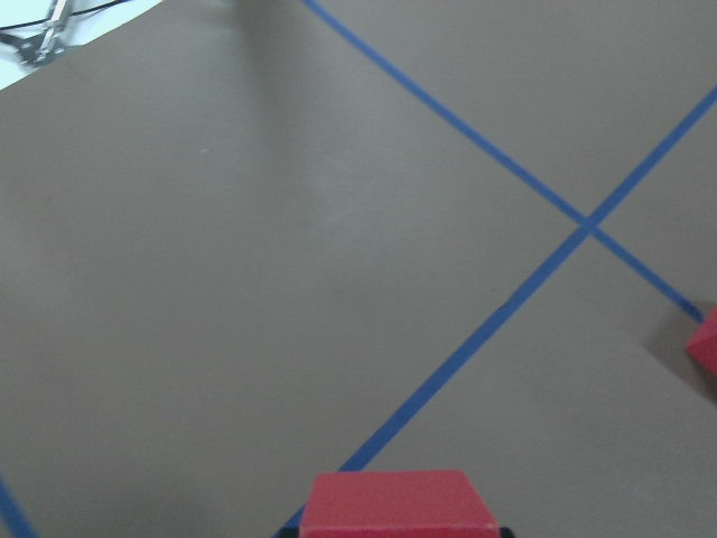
What is the distance between the camera and the spot at pixel 170,418? Tell me briefly.
The spot at pixel 170,418 sits about 32.1 cm away.

In this picture, how far from the camera is the spot at pixel 68,295? Tell me briefly.
Roughly 35.0 cm.

what's the real distance the spot at pixel 68,295 to the spot at pixel 57,259
Tell me briefly.
3.0 cm

the spot at pixel 546,110 or the spot at pixel 511,321 nearer to camera
Tell me briefly.
The spot at pixel 511,321 is closer.

